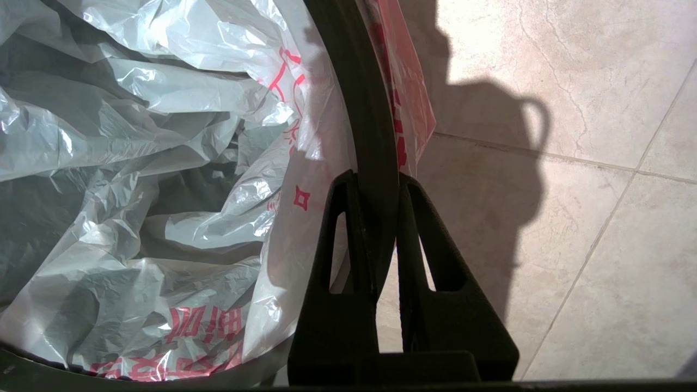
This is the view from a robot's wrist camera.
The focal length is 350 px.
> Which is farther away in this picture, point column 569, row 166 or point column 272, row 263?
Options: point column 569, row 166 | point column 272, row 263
point column 569, row 166
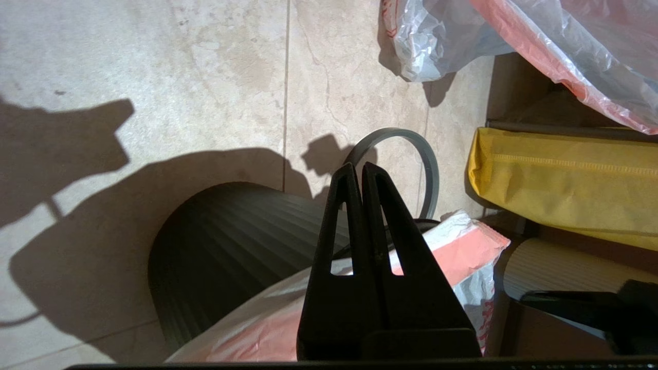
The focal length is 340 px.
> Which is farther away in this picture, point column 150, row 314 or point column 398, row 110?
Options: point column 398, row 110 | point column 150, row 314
point column 398, row 110
